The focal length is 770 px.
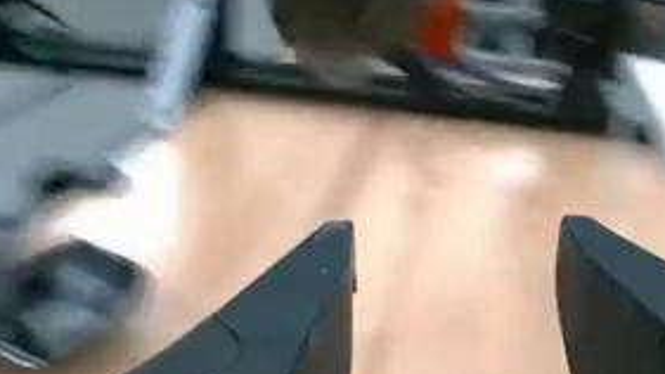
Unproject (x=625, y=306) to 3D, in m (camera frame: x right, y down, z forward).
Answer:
(0.031, 0.013, 0.081)

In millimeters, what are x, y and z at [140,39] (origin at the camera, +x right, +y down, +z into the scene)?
(-202, -158, 816)

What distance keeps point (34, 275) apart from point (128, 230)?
0.346 ft

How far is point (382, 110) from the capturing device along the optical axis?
29.20 inches

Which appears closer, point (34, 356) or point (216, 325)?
point (216, 325)

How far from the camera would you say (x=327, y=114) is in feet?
2.39

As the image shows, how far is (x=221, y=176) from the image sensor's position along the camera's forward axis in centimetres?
58.6

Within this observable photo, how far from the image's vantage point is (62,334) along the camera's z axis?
0.36 m

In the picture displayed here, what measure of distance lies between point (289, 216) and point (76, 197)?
5.86 inches

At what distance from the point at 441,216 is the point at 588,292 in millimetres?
447

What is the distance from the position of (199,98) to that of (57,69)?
169 millimetres

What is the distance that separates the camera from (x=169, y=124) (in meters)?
0.68

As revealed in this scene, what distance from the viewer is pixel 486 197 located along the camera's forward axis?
0.57 meters

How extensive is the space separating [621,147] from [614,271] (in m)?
0.64

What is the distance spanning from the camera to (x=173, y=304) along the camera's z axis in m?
0.42

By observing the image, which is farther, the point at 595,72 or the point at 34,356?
the point at 595,72

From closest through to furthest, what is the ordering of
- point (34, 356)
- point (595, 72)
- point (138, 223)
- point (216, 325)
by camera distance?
point (216, 325), point (34, 356), point (138, 223), point (595, 72)

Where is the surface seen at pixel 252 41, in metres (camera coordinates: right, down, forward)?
(-0.081, -0.150, 0.780)

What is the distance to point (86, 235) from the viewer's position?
1.610 ft

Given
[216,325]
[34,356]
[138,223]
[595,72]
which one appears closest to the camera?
[216,325]

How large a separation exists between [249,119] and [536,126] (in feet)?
0.88

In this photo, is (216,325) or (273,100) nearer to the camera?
(216,325)

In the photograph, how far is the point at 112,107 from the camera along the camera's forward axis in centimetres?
72.4
